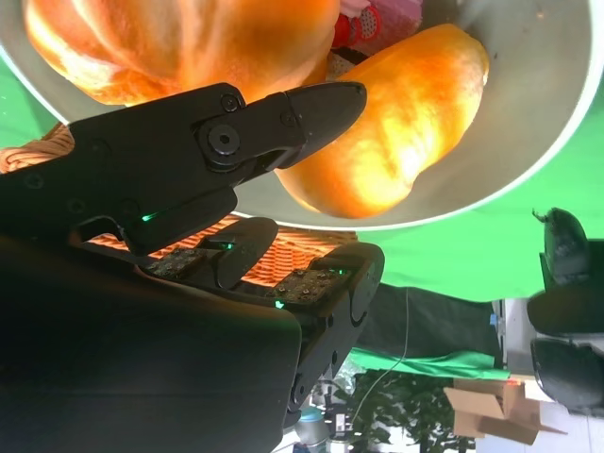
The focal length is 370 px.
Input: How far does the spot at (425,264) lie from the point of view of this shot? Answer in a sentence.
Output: From the viewpoint of this photo, the spot at (425,264) is 52.8 cm away.
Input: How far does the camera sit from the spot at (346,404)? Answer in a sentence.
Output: The camera sees the spot at (346,404) at a depth of 117.9 cm.
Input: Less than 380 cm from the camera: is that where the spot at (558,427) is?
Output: yes
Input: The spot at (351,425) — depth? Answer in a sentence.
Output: The photo places the spot at (351,425) at a depth of 119.2 cm.
